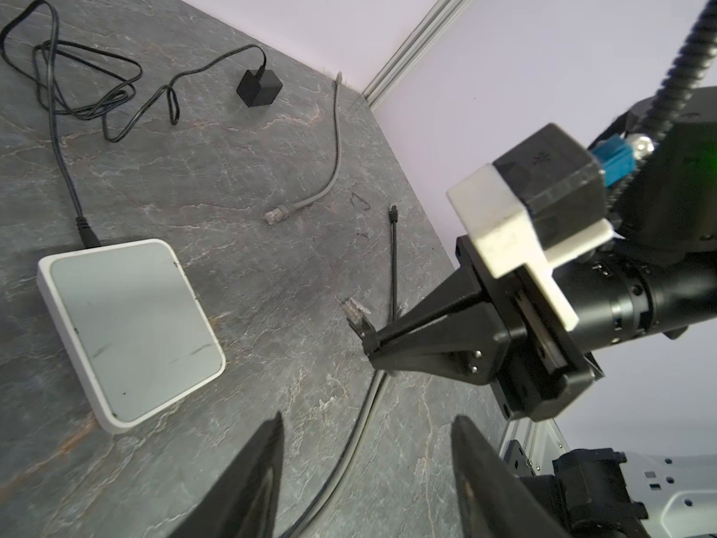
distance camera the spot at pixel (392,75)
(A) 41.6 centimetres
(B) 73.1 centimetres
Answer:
(B)
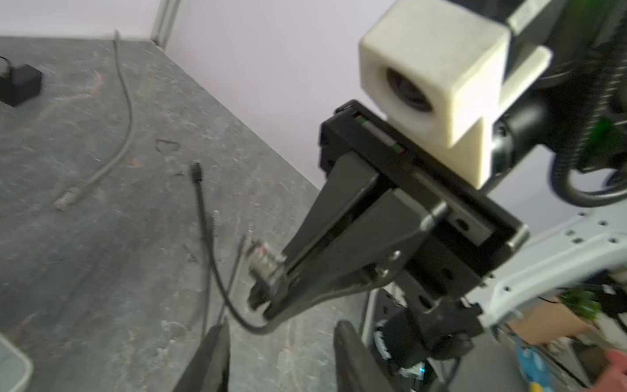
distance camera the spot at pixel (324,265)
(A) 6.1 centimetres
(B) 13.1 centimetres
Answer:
(B)
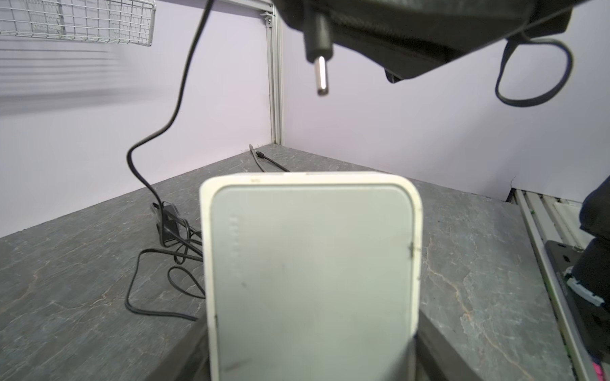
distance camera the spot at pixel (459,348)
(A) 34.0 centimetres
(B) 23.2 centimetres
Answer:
(B)
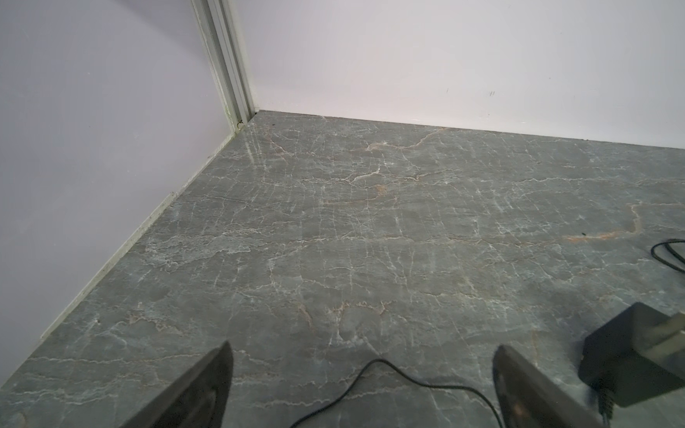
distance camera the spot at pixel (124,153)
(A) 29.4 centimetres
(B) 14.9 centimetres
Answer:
(A)
